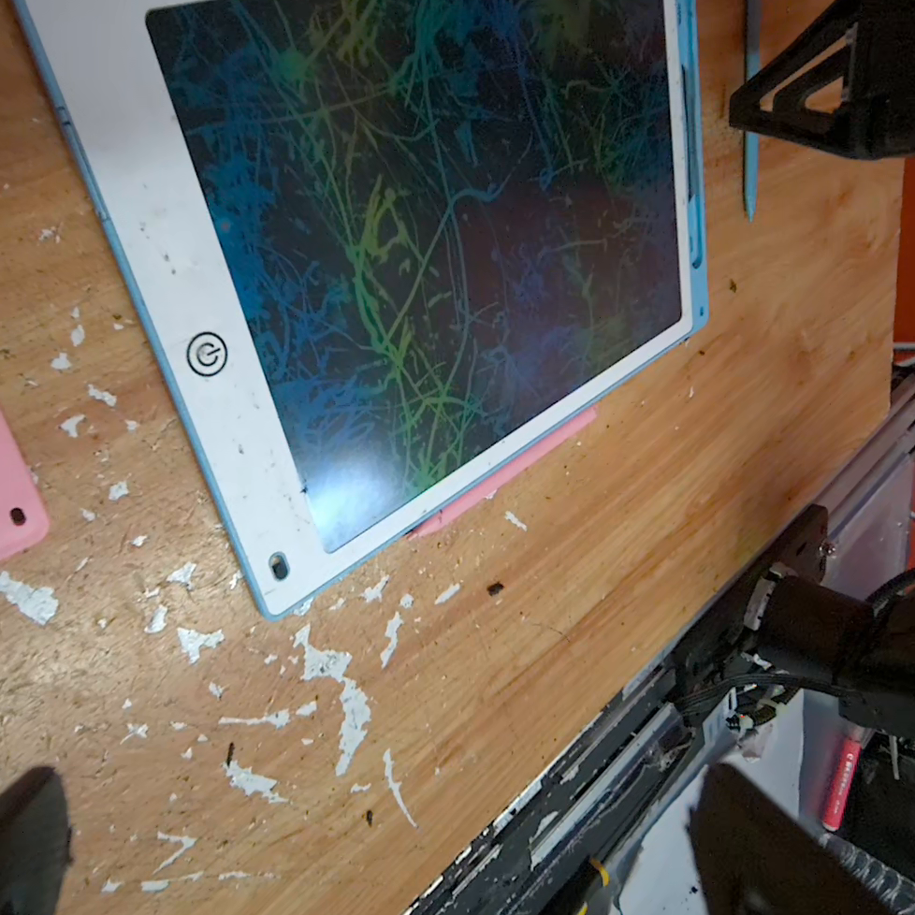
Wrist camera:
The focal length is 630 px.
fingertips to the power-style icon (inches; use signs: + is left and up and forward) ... 2, 1, 5
